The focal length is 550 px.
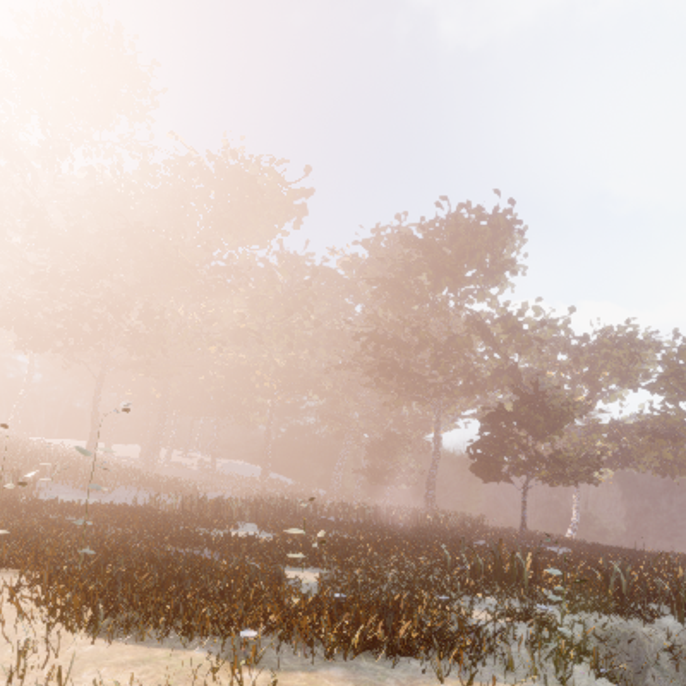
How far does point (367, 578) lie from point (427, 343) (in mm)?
33143

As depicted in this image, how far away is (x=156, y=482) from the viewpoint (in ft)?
126

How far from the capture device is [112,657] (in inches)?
215

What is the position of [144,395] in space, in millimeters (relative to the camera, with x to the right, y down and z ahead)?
(-28009, 7515, 74793)

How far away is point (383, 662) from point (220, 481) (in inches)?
2531

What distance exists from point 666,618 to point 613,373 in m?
43.8

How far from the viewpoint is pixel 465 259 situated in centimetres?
4972

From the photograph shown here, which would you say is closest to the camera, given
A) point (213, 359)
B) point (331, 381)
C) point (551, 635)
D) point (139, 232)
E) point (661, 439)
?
point (551, 635)

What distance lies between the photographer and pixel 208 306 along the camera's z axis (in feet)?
180

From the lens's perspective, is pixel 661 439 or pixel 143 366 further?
pixel 143 366

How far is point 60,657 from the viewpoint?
534cm

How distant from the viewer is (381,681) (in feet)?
18.2

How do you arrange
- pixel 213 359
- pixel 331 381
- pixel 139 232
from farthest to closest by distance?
pixel 213 359 → pixel 331 381 → pixel 139 232

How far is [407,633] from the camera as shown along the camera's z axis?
269 inches

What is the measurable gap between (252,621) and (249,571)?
249 cm

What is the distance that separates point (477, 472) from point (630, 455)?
22.3 meters

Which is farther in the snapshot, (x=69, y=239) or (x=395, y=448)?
(x=395, y=448)

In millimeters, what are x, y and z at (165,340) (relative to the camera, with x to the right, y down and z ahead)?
(-14605, -90, 43964)

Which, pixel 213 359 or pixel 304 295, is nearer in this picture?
pixel 304 295

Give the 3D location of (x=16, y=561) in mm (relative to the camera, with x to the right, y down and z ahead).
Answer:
(-5413, 3621, 8395)

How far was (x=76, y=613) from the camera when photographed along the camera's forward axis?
6.23 meters

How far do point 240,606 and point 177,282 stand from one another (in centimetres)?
4319

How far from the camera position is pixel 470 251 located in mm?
46928
